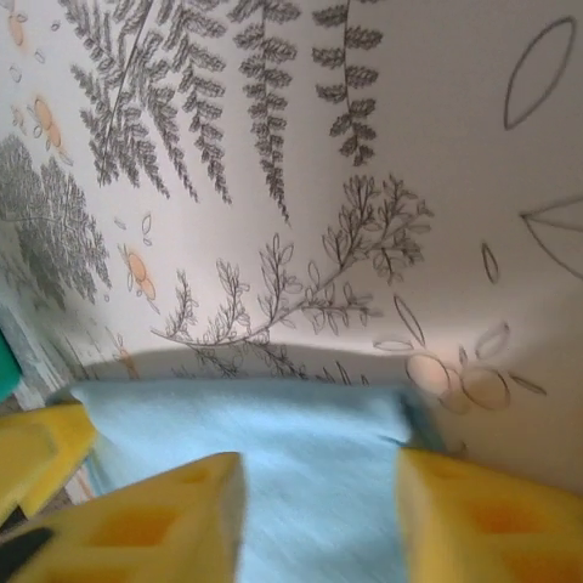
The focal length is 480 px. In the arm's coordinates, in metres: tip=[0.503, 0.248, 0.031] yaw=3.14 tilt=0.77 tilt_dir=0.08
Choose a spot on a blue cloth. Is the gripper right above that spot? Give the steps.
Blue cloth: at (320, 443)
Going straight down, the gripper lands at: (359, 440)
Offset right in the image ≈ -0.011 m
Offset up in the image ≈ -0.009 m
Image right, in the arm's axes = (cos(yaw), sin(yaw)) = (cos(3.14), sin(3.14)) = (-1.000, 0.002)
Image up, in the arm's axes = (-sin(yaw), cos(yaw)) = (-0.002, -1.000)
Move = offset right × image right + offset up × image up = -0.011 × (-1.000, 0.002) + (-0.009) × (-0.002, -1.000) = (0.011, 0.009) m
New position = tip + move = (0.503, 0.248) + (0.011, 0.009) = (0.514, 0.257) m
Distance to move = √(0.011² + 0.009²) = 0.014 m
Lined up (within 0.02 m)? 0.014 < 0.02, so yes
